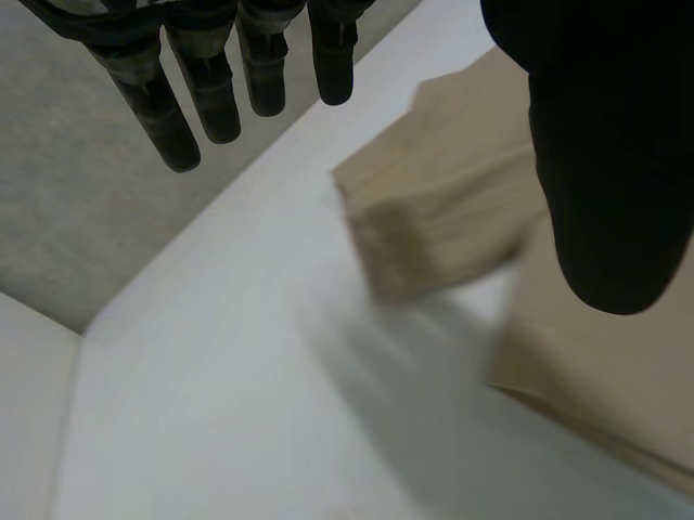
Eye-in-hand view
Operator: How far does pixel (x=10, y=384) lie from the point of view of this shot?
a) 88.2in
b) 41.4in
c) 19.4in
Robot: c)
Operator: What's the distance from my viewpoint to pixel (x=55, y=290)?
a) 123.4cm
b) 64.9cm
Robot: b)
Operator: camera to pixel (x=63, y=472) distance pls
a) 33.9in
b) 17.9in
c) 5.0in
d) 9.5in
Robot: b)
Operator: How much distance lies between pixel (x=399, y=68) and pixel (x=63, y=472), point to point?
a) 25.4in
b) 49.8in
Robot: a)
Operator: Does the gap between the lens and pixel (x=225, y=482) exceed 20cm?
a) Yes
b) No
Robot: a)
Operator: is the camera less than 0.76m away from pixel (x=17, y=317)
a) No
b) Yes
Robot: b)
